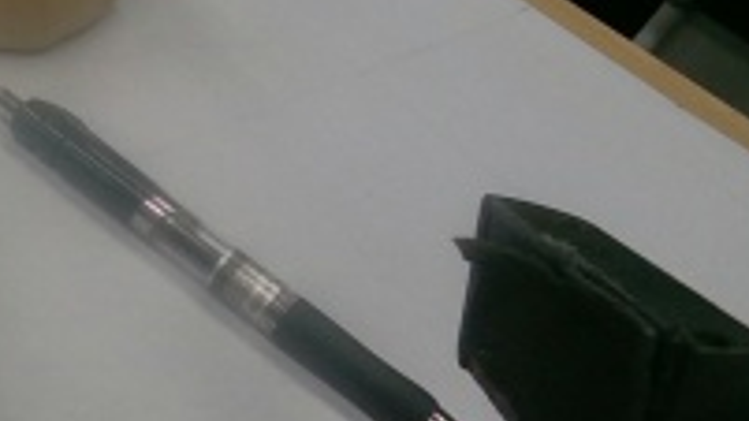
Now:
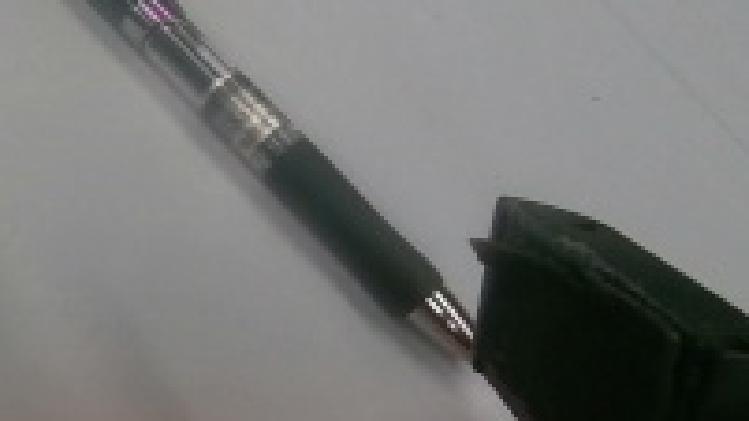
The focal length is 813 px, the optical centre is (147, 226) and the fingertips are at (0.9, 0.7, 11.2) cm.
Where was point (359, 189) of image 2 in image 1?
[347, 337]
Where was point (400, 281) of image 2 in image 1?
[402, 407]
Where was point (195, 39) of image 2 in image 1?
[197, 226]
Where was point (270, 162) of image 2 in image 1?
[275, 322]
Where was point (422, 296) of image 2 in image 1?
[424, 418]
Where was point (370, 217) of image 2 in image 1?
[367, 357]
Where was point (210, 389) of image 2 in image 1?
out of view
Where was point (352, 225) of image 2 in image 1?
[353, 364]
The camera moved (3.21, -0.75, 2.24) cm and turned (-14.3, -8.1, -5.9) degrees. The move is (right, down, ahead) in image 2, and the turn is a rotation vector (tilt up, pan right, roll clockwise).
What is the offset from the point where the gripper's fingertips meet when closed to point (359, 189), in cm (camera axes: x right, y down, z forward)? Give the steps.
In image 1: (347, 337)
Lens distortion: small
With the camera's turn undone = (347, 337) rotated by (14.3, 8.1, 5.9) degrees = (470, 160)
Disparity in x = 470 − 359 = 111 px
Pixels from centre = 470 − 147 = 323 px
Depth = (focal length × move right − pixels from centre × move ahead) ÷ disparity = (813 × 3.21 − 323 × 2.24) ÷ 111 = (2609.73 − 723.52) ÷ 111 = 1886.21 ÷ 111 = 17.0 cm
Right of the camera = (x − centre x) × depth ÷ focal length = (359 − 147) × 17.0 ÷ 813 = 4.4 cm
Down from the camera = (y − centre y) × depth ÷ focal length = (189 − 226) × 17.0 ÷ 813 = -0.8 cm
Offset = (right, down, depth) − fingertips = (4.4, -0.8, 17.0) − (0.9, 0.7, 11.2) = (3.5, -1.5, 5.8) cm
Would the fingertips close on that exact spot? no
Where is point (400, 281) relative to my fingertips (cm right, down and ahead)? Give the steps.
In image 1: (402, 407)
Lens distortion: small
With the camera's turn undone = (402, 407) rotated by (14.3, 8.1, 5.9) degrees = (515, 237)
Disparity in x = 515 − 400 = 115 px
Pixels from centre = 515 − 147 = 368 px
Depth = (focal length × move right − pixels from centre × move ahead) ÷ disparity = (813 × 3.21 − 368 × 2.24) ÷ 115 = (2609.73 − 824.32) ÷ 115 = 1785.41 ÷ 115 = 15.5 cm
Right of the camera = (x − centre x) × depth ÷ focal length = (400 − 147) × 15.5 ÷ 813 = 4.8 cm
Down from the camera = (y − centre y) × depth ÷ focal length = (281 − 226) × 15.5 ÷ 813 = 1.0 cm
Offset = (right, down, depth) − fingertips = (4.8, 1.0, 15.5) − (0.9, 0.7, 11.2) = (3.9, 0.3, 4.3) cm
Would the fingertips close on that exact spot? no
